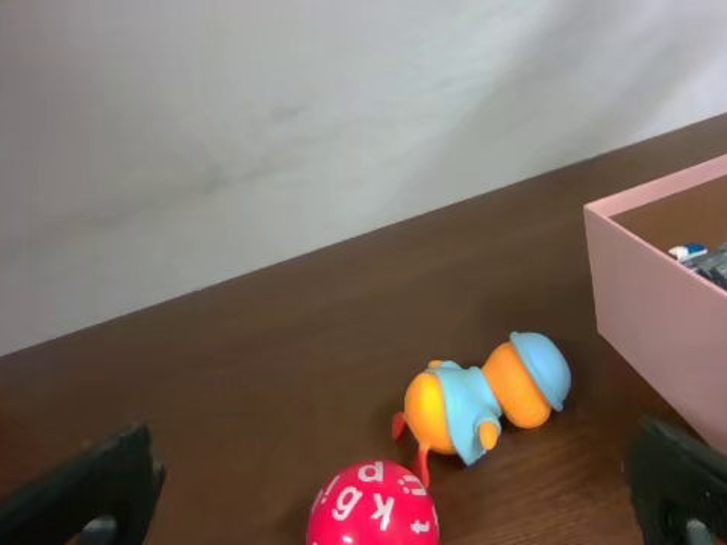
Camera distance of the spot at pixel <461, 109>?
578 millimeters
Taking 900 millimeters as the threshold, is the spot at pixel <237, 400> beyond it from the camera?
no
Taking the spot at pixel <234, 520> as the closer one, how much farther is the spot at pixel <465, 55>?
238 millimeters
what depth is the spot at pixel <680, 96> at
585 millimeters
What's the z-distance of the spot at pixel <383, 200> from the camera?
621 millimeters
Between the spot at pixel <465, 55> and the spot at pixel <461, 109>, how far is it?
60 millimeters
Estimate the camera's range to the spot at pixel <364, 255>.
582 millimeters
